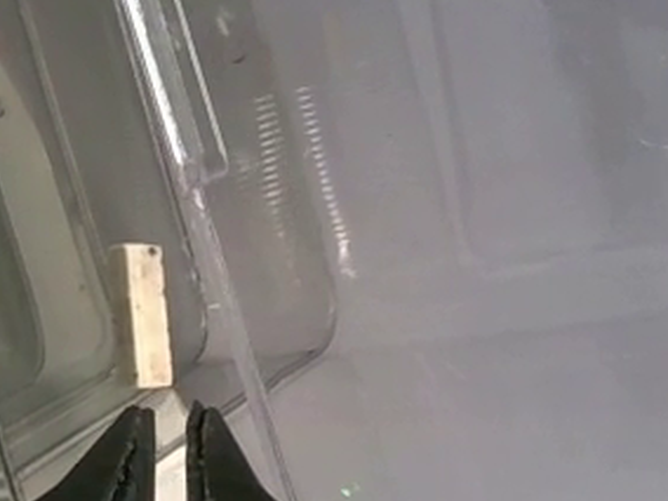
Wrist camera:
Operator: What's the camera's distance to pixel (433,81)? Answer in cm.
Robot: 32.7 centimetres, roughly.
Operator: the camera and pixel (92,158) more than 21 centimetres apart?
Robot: Yes.
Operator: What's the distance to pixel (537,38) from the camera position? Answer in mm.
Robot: I'd estimate 307 millimetres.
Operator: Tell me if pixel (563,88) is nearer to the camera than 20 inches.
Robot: Yes.
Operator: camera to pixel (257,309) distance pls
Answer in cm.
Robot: It's about 36.0 centimetres away.
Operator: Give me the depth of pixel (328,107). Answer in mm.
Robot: Approximately 350 millimetres.
